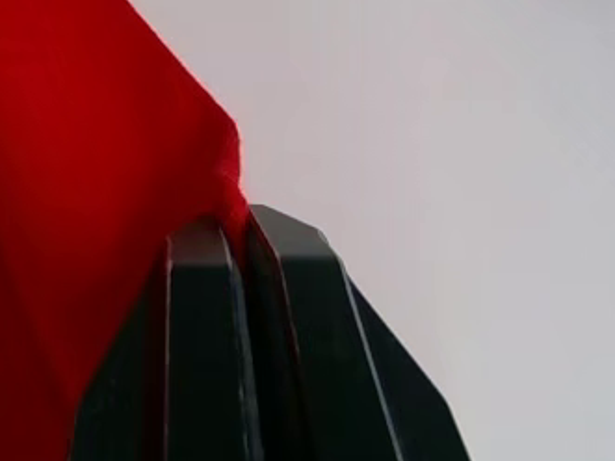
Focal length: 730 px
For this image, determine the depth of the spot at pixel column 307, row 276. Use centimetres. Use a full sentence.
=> The camera depth at the spot at pixel column 307, row 276 is 7.4 cm.
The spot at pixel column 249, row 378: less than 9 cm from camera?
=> Yes
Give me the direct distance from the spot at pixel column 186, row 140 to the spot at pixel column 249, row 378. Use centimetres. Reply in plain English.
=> Straight-line distance, the spot at pixel column 186, row 140 to the spot at pixel column 249, row 378: 5.4 cm.
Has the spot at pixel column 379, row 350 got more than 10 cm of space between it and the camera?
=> No
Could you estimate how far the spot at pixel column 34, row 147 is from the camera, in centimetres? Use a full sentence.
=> The spot at pixel column 34, row 147 appears at a camera distance of 11.0 cm.
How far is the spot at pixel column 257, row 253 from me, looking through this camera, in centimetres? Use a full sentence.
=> From where the picture was taken, the spot at pixel column 257, row 253 is about 8.1 cm away.
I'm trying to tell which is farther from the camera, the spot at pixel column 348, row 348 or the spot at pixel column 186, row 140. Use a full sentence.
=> Measured from the camera, the farther of the spot at pixel column 348, row 348 and the spot at pixel column 186, row 140 is the spot at pixel column 186, row 140.
